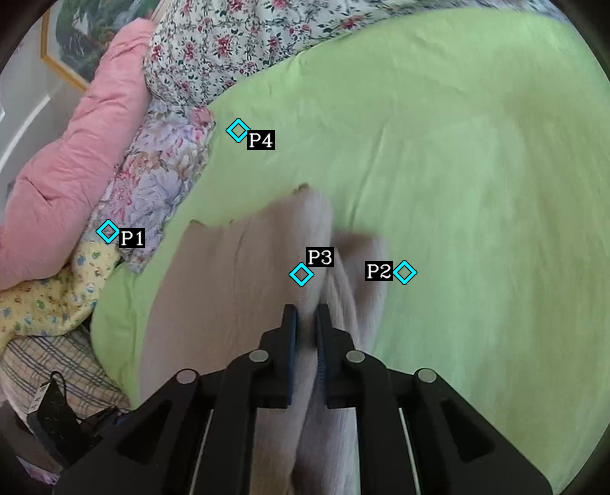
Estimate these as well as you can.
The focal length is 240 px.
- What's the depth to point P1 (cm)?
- Approximately 44.3 centimeters.
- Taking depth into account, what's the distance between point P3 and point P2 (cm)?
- Best guess: 7.3 centimeters.
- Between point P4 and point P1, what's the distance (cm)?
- 41.6 centimeters or so.
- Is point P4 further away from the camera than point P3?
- yes
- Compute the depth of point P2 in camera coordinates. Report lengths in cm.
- About 15.0 centimeters from the camera.
